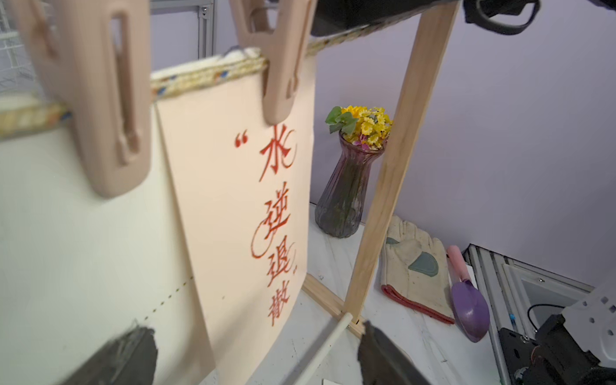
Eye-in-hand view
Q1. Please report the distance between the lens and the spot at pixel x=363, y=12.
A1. 14.8 cm

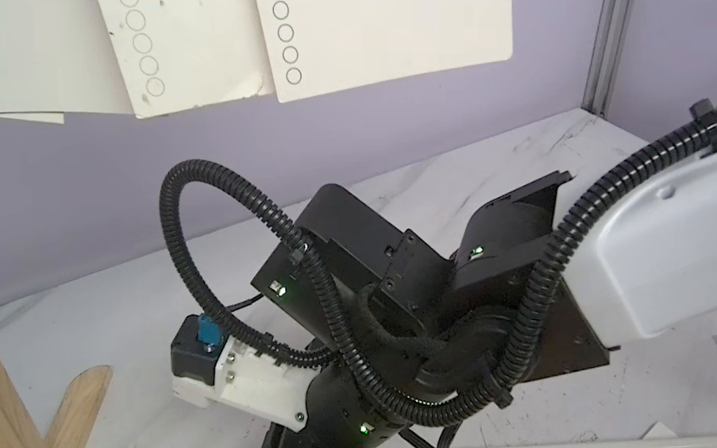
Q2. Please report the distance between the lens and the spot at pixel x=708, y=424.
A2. 42.4 cm

